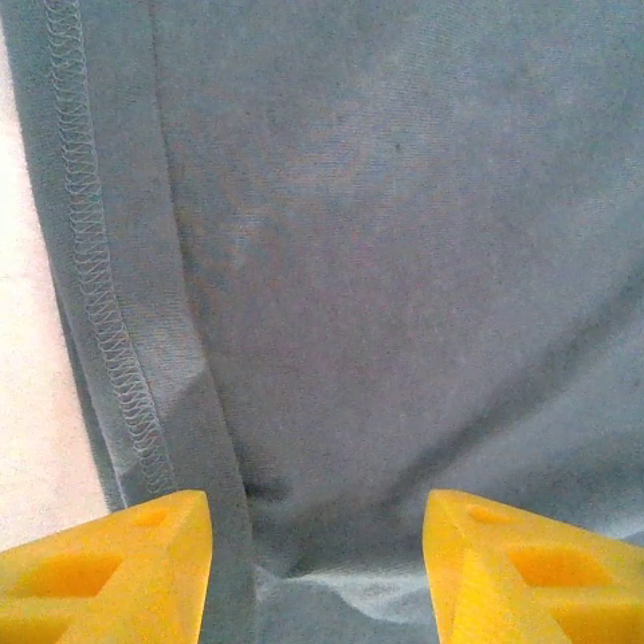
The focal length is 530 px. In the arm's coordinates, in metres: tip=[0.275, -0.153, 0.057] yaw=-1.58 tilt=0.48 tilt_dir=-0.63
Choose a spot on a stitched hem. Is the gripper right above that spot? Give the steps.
Stitched hem: at (101, 307)
Spot straight below the gripper: (270, 451)
Offset right in the picture ≈ -0.038 m
Offset up in the picture ≈ 0.037 m
Picture right, in the arm's axes = (cos(yaw), sin(yaw)) = (cos(-1.58), sin(-1.58)) = (-0.009, -1.000)
Picture up, in the arm's axes = (-sin(yaw), cos(yaw)) = (1.000, -0.009)
Move = offset right * picture right + offset up * picture up = -0.038 * (-0.009, -1.000) + 0.037 * (1.000, -0.009) = (0.037, 0.038) m
Target = tip + move = (0.275, -0.153) + (0.037, 0.038) = (0.312, -0.115) m
Length of the move = sqrt(0.037^2 + 0.038^2) = 0.053 m
Lined up (within 0.02 m)? 0.053 >= 0.02, so no
